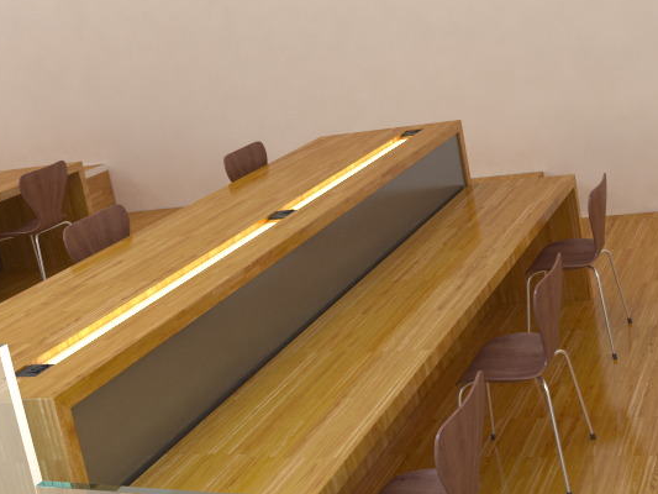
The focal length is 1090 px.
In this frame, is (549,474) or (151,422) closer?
(151,422)

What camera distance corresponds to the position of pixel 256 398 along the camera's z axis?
3117 millimetres

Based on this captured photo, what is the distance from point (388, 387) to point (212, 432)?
1.59ft

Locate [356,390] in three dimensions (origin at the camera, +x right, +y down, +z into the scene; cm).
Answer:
(8, 39, 302)

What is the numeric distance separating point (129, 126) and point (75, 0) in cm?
94

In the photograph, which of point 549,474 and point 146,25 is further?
point 146,25

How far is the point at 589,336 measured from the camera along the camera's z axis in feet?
15.5

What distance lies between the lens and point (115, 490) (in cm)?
232

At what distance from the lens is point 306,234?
12.1 feet

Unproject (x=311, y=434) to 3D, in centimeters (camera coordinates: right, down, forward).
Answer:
(-4, 47, 280)

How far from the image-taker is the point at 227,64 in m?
7.28

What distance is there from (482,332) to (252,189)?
130 cm

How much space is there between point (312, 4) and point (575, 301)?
9.20 feet

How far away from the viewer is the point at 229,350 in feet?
10.5

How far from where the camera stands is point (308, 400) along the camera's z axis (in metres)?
3.02

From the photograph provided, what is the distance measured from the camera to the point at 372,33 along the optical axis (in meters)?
6.81

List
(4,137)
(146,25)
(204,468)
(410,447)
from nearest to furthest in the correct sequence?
1. (204,468)
2. (410,447)
3. (146,25)
4. (4,137)

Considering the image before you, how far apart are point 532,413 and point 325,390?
51.4 inches

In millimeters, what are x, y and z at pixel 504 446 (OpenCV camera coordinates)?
(618, 701, 3883)

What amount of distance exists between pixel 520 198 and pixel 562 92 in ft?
6.10

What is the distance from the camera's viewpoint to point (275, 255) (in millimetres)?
3482

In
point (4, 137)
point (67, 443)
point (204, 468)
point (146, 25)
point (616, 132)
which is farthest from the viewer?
point (4, 137)

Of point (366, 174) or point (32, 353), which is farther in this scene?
point (366, 174)
